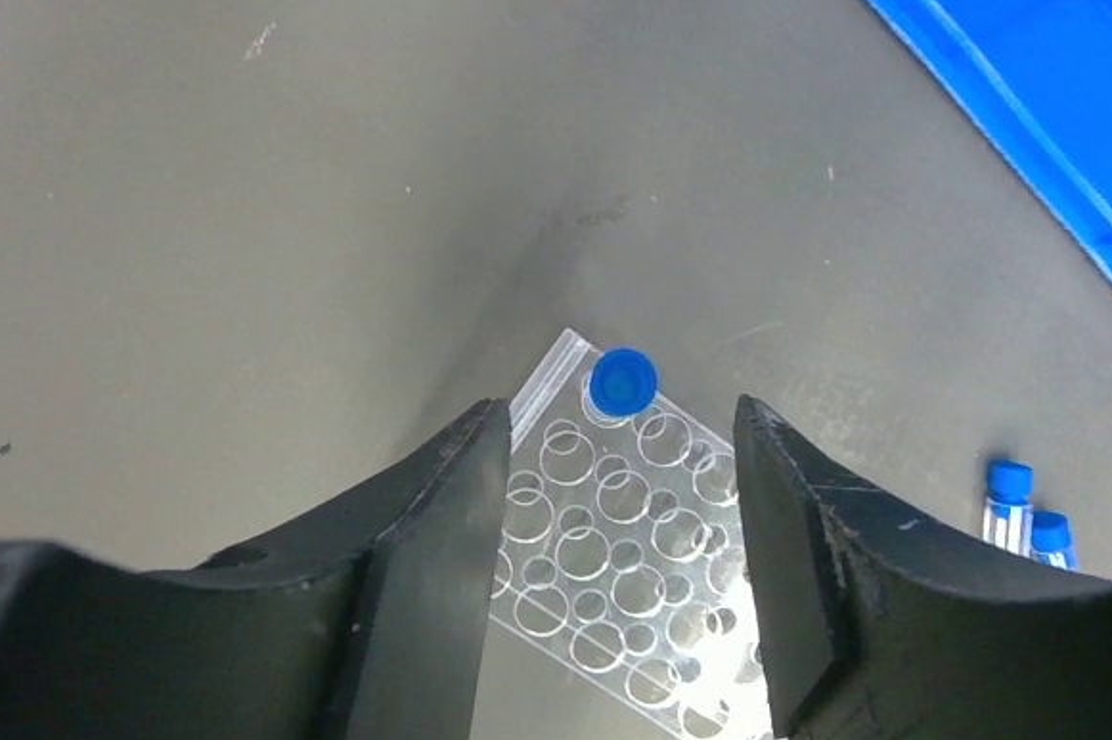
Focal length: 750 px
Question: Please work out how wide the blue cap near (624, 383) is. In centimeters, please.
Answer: 1.3 centimeters

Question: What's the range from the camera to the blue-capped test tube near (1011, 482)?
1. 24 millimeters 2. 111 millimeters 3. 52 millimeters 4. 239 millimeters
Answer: 4

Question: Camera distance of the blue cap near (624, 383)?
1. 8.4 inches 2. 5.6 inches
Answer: 2

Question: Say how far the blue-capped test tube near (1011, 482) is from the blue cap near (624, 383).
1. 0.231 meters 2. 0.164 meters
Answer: 2

